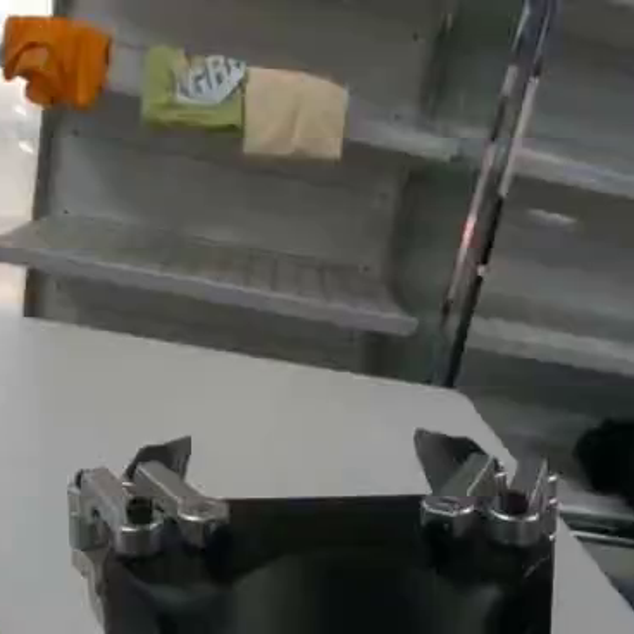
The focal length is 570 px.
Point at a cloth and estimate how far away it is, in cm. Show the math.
Position in the image: (55, 49)
Edge pixels: (4, 59), (107, 64)
Span in the image = √((107 - 4)² + (64 - 59)²) = 103 px
True span ≈ 18.5 cm
Distance from the camera = focal length · true span / span in the image = 570 · 18.5 / 103 = 102.4 cm
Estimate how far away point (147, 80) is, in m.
1.039
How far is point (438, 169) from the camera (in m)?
1.262
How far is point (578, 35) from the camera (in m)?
1.377
